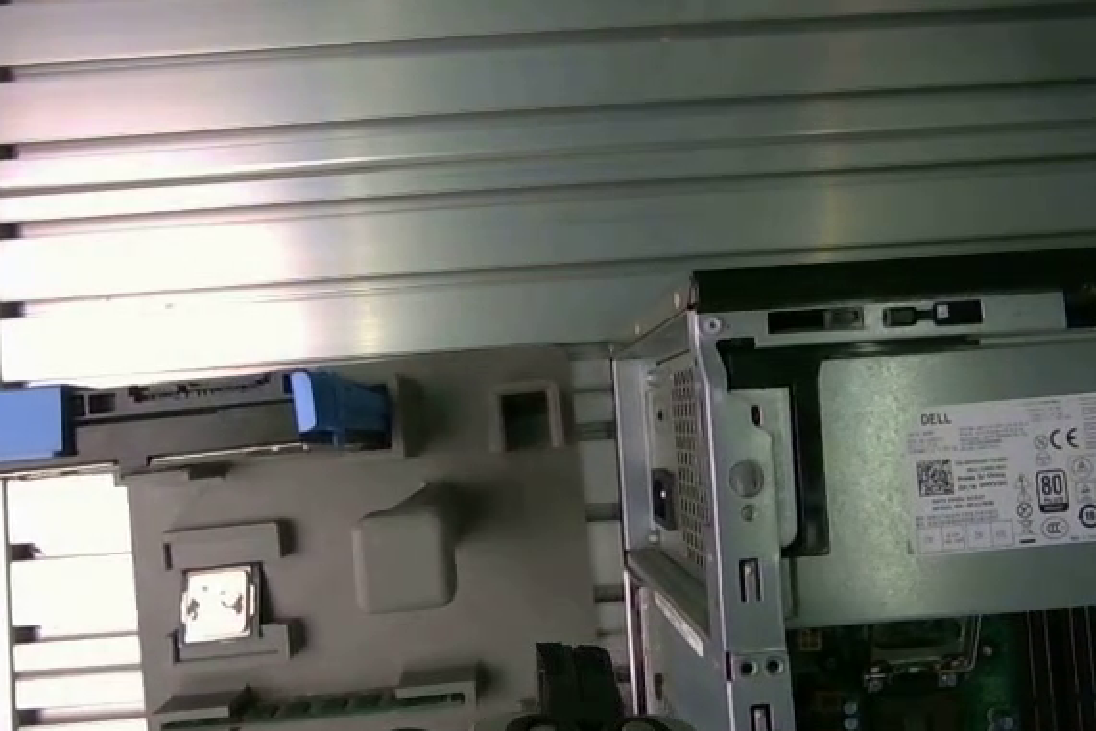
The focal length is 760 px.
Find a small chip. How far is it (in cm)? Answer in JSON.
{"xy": [217, 595], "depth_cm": 35.3}
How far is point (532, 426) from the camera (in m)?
0.356
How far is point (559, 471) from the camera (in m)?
0.368
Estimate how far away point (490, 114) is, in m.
0.382
